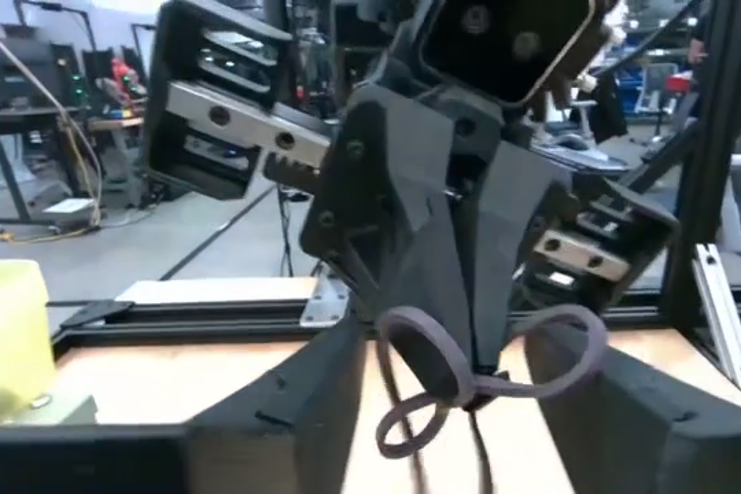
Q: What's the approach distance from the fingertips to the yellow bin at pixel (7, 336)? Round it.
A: roughly 4 in
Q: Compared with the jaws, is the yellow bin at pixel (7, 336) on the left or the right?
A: left
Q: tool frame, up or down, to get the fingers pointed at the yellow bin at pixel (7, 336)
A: down
